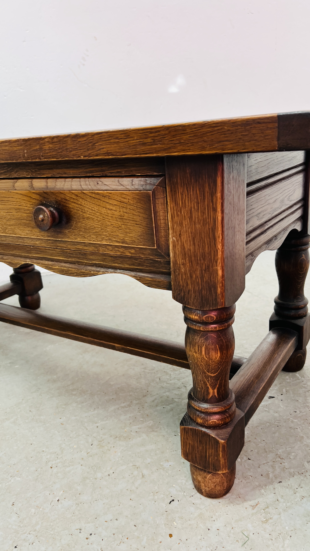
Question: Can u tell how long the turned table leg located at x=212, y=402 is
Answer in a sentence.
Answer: The actual length of the turned table leg located at x=212, y=402 is close to 25.2cm.

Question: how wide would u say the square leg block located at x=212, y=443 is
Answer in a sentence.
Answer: The square leg block located at x=212, y=443 has a width of 5.9cm.

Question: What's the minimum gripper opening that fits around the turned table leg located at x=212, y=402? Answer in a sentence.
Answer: The turned table leg located at x=212, y=402 has a width of 6.1cm.

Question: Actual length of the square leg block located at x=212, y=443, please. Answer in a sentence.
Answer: The longest visible dimension of the square leg block located at x=212, y=443 is 8.7cm.

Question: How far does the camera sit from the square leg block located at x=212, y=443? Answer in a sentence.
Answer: The distance from the camera to the square leg block located at x=212, y=443 is 75.6cm.

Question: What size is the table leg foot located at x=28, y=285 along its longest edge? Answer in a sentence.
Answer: The true length of the table leg foot located at x=28, y=285, not its pixel size, is 12.3cm.

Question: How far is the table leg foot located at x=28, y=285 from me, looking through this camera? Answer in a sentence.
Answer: Along the camera's viewing axis, the table leg foot located at x=28, y=285 is 148.2cm out.

